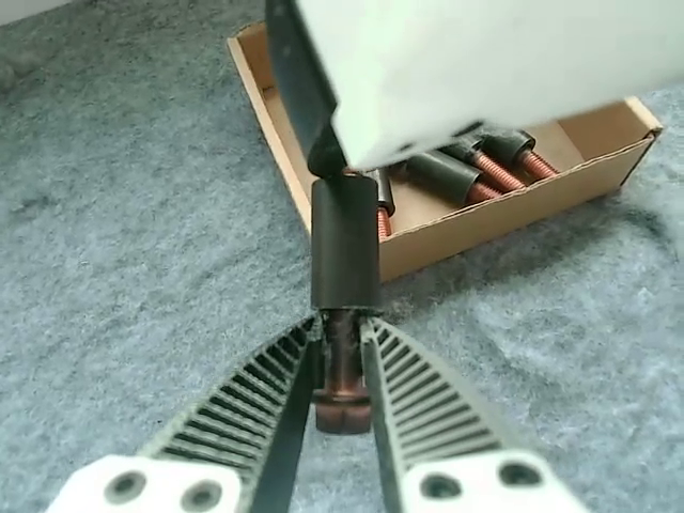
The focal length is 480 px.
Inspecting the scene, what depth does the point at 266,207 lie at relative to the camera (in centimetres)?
26.6

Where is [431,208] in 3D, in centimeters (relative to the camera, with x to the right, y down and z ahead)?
(4.5, -2.4, 24.9)

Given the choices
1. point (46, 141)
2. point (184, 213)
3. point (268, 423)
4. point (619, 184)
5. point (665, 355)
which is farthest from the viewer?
point (46, 141)

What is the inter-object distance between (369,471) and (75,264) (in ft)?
0.617

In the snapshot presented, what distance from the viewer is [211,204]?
0.273 m

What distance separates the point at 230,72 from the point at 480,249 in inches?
8.59

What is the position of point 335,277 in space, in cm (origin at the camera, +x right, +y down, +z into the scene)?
(-0.2, 0.5, 12.3)

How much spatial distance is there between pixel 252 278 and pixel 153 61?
0.213 meters

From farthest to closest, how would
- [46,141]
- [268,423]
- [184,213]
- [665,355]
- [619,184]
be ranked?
1. [46,141]
2. [184,213]
3. [619,184]
4. [665,355]
5. [268,423]

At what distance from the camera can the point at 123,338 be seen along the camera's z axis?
232mm

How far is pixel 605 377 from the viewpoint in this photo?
0.195 meters

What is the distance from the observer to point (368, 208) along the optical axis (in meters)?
0.129

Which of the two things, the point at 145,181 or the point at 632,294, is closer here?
the point at 632,294

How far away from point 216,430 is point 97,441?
0.497 ft

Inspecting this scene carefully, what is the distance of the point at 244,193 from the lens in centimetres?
27.4

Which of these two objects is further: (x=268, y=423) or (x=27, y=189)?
(x=27, y=189)

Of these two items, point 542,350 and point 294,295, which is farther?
point 294,295

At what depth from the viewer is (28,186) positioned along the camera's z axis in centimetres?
29.9

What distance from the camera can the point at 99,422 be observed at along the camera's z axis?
21.1cm

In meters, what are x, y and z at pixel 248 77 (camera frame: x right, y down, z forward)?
(-0.052, -0.098, 0.266)

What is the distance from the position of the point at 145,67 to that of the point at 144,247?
0.164 meters

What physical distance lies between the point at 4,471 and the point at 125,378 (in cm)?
6.0

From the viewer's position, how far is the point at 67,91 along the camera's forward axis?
34.8 cm
